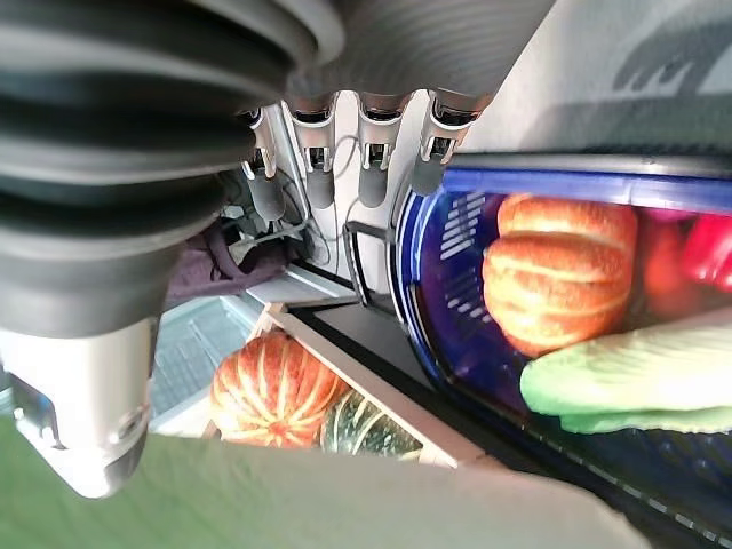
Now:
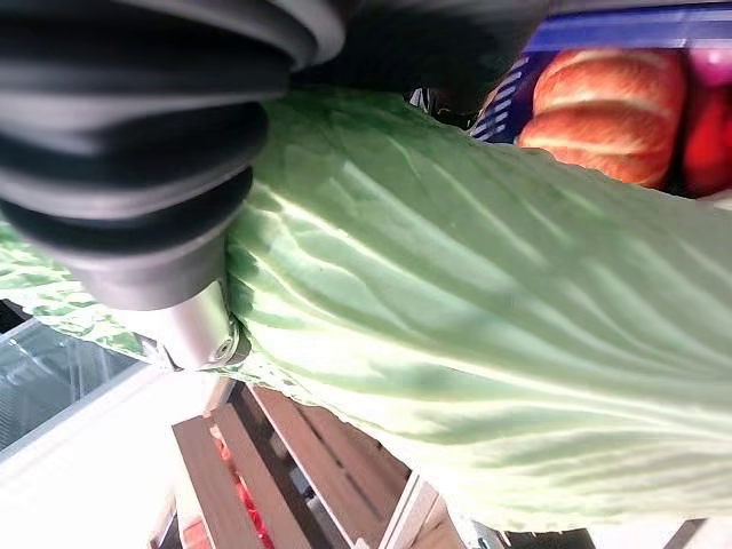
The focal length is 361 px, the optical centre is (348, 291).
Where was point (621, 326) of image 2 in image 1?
out of view
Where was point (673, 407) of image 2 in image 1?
out of view
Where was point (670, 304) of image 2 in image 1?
out of view
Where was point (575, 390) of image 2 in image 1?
out of view
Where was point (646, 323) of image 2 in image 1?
out of view
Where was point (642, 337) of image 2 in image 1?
out of view
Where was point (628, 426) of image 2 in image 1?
out of view
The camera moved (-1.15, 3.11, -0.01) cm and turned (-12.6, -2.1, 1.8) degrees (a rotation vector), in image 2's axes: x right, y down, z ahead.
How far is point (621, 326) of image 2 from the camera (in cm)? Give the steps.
Same point in image 1: out of view, so can't triangulate
Depth ≈ 7.2 cm
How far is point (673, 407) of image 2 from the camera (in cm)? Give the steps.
Same point in image 1: out of view, so can't triangulate
Depth ≈ 6.9 cm
